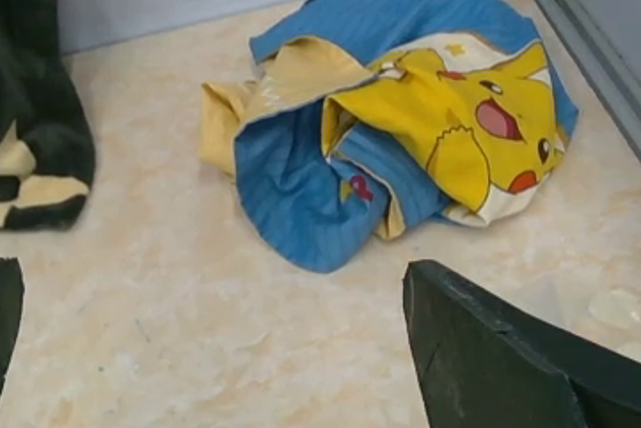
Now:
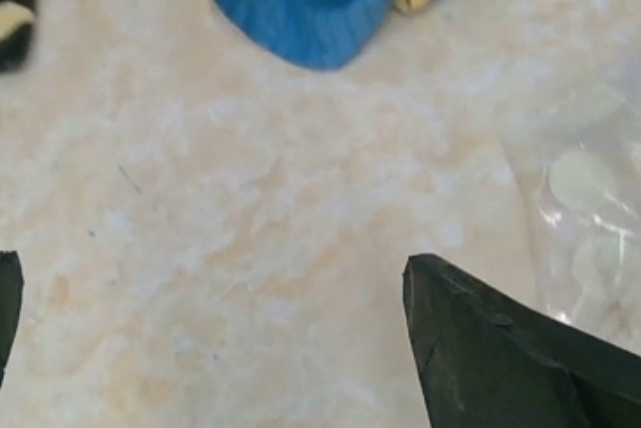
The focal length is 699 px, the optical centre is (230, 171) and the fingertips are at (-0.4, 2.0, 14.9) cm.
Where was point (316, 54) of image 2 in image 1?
[312, 257]
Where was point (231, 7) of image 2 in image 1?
[253, 210]
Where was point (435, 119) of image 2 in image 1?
[398, 322]
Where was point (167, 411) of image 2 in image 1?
out of view
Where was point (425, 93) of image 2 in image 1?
[392, 301]
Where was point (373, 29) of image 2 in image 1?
[358, 246]
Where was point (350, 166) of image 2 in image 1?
[326, 347]
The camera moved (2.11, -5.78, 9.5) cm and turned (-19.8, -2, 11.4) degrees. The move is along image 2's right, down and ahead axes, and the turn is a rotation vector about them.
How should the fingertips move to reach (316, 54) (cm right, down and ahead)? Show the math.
Match in image 1: (312, 257)
Lens distortion: small
Without the rotation = (312, 257) rotated by (19.8, 2, -11.4) degrees = (330, -7)
Disparity in y = -7 - 54 = -61 px
Pixels from centre = -7 - 171 = -178 px
Depth = (focal length * move down - pixels from centre * move ahead) / disparity = (699 * (-5.78) - (-178) * 9.5) / (-61) = (-4040.22 - (-1691)) / (-61) = -2349.22 / (-61) = 38.5 cm
Right of the camera = (x - centre x) * depth / focal length = (316 - 230) * 38.5 / 699 = 4.7 cm
Down from the camera = (y - centre y) * depth / focal length = (54 - 171) * 38.5 / 699 = -6.4 cm
Offset = (right, down, depth) - fingertips = (4.7, -6.4, 38.5) - (-0.4, 2.0, 14.9) = (5.1, -8.4, 23.6) cm
If I closed now, would that point be between the fingertips? no
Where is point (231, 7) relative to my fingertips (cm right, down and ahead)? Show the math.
Match in image 1: (253, 210)
Lens distortion: small
Without the rotation = (253, 210) rotated by (19.8, 2, -11.4) degrees = (262, -44)
Disparity in y = -44 - 7 = -51 px
Pixels from centre = -44 - 171 = -215 px
Depth = (focal length * move down - pixels from centre * move ahead) / disparity = (699 * (-5.78) - (-215) * 9.5) / (-51) = (-4040.22 - (-2042.5)) / (-51) = -1997.72 / (-51) = 39.2 cm
Right of the camera = (x - centre x) * depth / focal length = (231 - 230) * 39.2 / 699 = 0.1 cm
Down from the camera = (y - centre y) * depth / focal length = (7 - 171) * 39.2 / 699 = -9.2 cm
Offset = (right, down, depth) - fingertips = (0.1, -9.2, 39.2) - (-0.4, 2.0, 14.9) = (0.5, -11.2, 24.3) cm
If I closed now, would that point be between the fingertips? no
